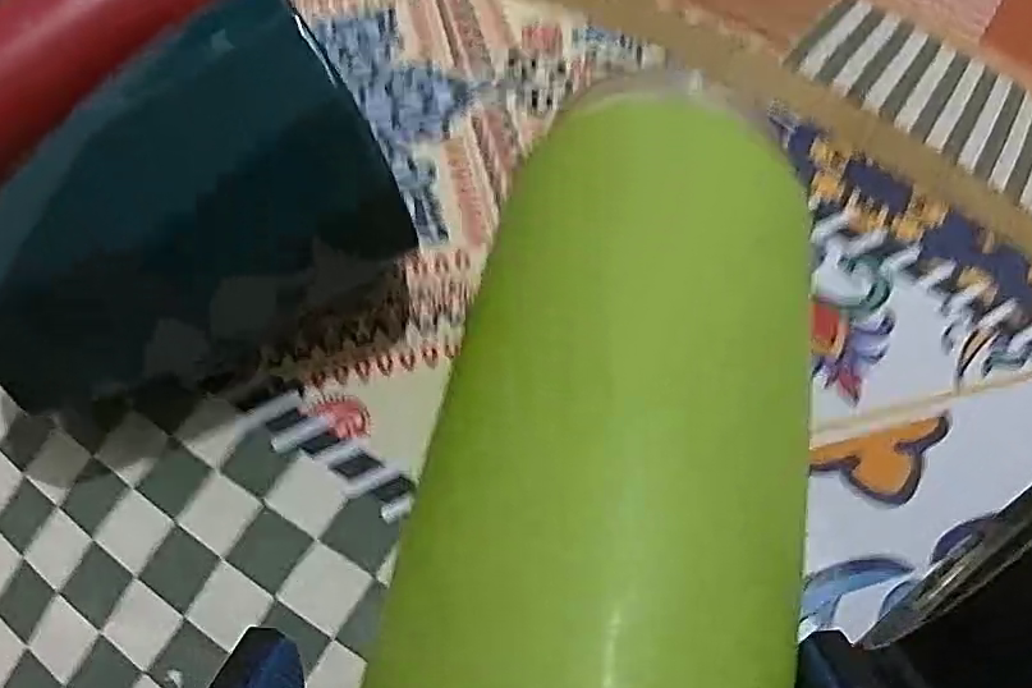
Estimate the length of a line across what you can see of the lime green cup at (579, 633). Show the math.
Actual size ≈ 5.3 cm
Edges: (390, 585), (790, 687)
Size in pixels = √((790 − 390)² + (687 − 585)²) = 413 px
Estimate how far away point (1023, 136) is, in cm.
45.0
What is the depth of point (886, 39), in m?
0.484
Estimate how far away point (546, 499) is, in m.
0.095
